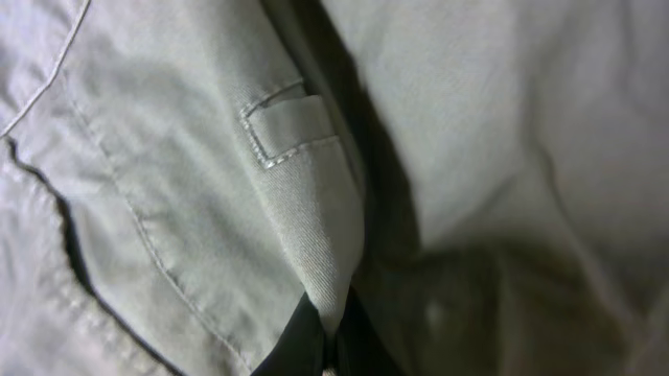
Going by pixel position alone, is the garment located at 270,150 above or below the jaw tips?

above

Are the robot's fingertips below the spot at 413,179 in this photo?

yes

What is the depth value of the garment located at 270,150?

10.3 cm

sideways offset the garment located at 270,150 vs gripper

left by 1.9 cm

